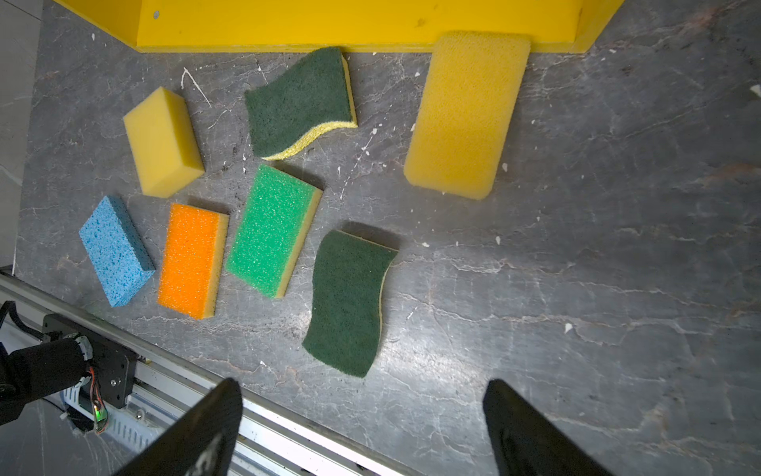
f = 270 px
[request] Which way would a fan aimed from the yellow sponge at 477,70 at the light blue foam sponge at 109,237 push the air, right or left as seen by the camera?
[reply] left
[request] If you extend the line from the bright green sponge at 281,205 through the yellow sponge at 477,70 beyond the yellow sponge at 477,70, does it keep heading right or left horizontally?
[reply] right
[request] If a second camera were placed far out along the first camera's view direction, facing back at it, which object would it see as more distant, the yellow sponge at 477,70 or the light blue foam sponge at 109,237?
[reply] the yellow sponge
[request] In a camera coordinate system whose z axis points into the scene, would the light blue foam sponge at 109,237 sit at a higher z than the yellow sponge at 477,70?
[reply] yes
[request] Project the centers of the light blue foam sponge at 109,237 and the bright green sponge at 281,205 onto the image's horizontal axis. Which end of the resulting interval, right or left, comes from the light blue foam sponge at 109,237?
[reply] left
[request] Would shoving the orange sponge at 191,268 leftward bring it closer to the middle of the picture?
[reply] no
